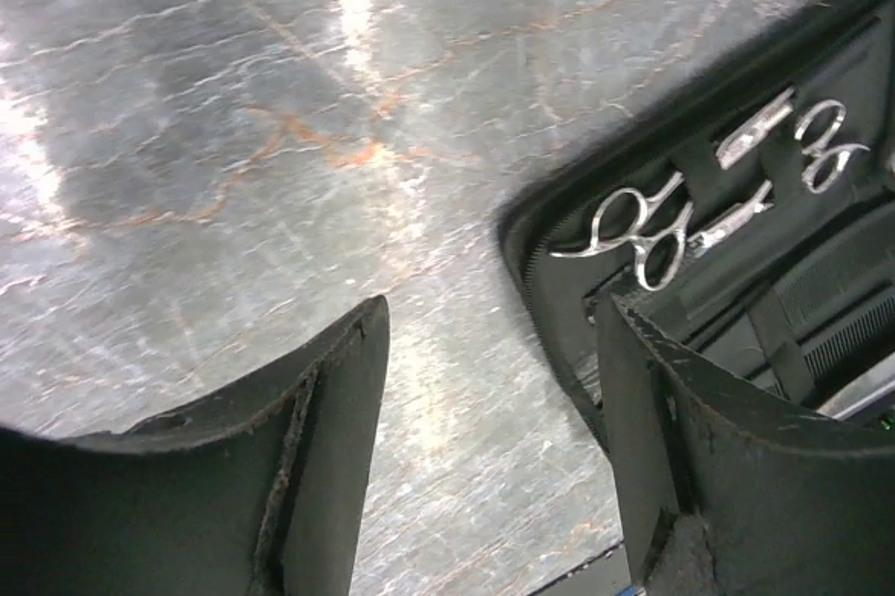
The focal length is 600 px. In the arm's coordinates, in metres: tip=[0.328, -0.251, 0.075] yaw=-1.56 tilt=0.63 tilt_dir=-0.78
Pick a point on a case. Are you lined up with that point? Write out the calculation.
Case: pixel (828, 280)
Going straight down, the gripper lands at: (402, 216)
Offset right in the image ≈ 0.224 m
Offset up in the image ≈ -0.076 m
Image right, in the arm's axes = (cos(yaw), sin(yaw)) = (cos(-1.56), sin(-1.56)) = (0.011, -1.000)
Image up, in the arm's axes = (-sin(yaw), cos(yaw)) = (1.000, 0.011)
Move = offset right × image right + offset up × image up = 0.224 × (0.011, -1.000) + (-0.076) × (1.000, 0.011) = (-0.074, -0.225) m
Goal = tip + move = (0.328, -0.251) + (-0.074, -0.225) = (0.254, -0.476) m
Distance to move = √((-0.074)² + (-0.225)²) = 0.237 m
Lined up (within 0.02 m)? 0.237 ≥ 0.02, so no
